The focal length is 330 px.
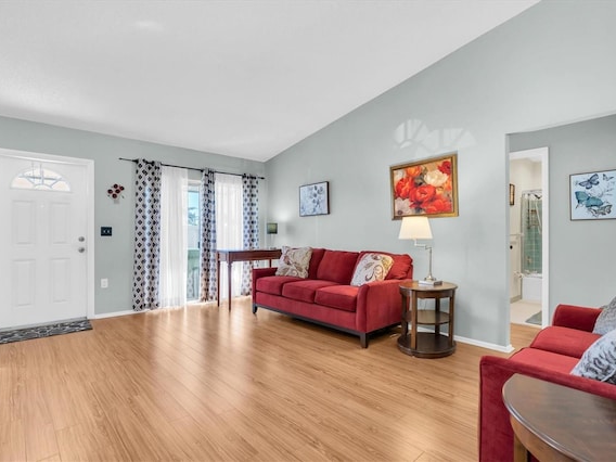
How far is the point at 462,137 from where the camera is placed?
11.0ft

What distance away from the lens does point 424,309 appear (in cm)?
363

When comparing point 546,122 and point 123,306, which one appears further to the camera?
point 123,306

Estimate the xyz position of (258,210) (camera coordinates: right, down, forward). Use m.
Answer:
(-0.89, -0.36, 5.97)

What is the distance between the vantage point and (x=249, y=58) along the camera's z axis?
3089 mm

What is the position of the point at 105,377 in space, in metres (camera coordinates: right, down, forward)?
(-1.56, 1.13, 2.56)

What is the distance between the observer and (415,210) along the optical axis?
3.74 metres

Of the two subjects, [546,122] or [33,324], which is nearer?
[546,122]

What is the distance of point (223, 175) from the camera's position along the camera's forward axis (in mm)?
5489

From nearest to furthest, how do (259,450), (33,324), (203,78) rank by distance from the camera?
(259,450)
(203,78)
(33,324)

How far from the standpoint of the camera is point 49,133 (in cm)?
402

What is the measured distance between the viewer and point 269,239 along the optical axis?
6.01 metres

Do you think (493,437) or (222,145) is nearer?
(493,437)

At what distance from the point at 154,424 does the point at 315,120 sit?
3.93 metres

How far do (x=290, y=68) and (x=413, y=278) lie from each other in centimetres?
263

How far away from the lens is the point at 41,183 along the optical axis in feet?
13.3

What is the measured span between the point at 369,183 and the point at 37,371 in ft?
12.4

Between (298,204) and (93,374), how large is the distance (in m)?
3.52

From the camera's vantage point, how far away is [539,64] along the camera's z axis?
2.82 metres

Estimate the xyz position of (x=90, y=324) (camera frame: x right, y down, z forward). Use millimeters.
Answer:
(-2630, 1135, 4029)

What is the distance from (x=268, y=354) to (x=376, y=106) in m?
3.15

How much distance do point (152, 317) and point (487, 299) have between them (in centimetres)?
403

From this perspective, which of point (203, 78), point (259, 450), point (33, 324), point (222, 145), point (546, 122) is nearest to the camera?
point (259, 450)
